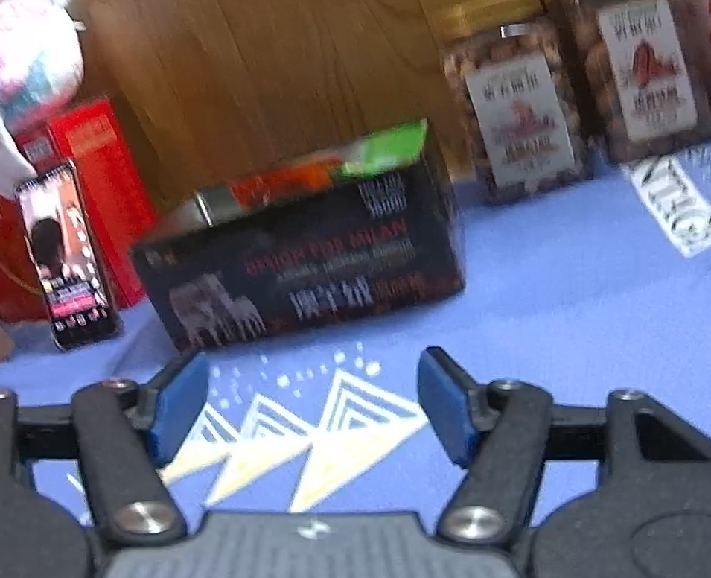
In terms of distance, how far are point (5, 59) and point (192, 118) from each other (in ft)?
0.674

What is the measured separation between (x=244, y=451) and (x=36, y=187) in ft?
1.117

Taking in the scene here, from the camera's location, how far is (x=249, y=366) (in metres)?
0.324

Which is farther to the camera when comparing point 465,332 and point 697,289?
point 465,332

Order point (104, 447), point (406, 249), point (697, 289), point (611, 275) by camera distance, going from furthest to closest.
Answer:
point (406, 249) > point (611, 275) > point (697, 289) > point (104, 447)

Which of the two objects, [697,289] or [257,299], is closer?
[697,289]

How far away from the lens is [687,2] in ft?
1.084

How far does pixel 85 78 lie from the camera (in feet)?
1.747

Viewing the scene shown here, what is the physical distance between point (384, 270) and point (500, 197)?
0.146 meters

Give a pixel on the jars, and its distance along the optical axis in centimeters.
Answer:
(563, 94), 37.2 centimeters

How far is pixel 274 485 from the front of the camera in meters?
0.234

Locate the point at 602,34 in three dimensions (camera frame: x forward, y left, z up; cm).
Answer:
(33.7, -18.0, 17.5)

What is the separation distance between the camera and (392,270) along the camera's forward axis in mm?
318

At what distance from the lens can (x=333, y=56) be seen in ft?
1.586

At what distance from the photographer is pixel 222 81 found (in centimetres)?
51.2

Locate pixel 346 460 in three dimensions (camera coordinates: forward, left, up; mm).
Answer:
(233, 3, -75)

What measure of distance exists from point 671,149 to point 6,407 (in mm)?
426

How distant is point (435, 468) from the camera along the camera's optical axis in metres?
0.212
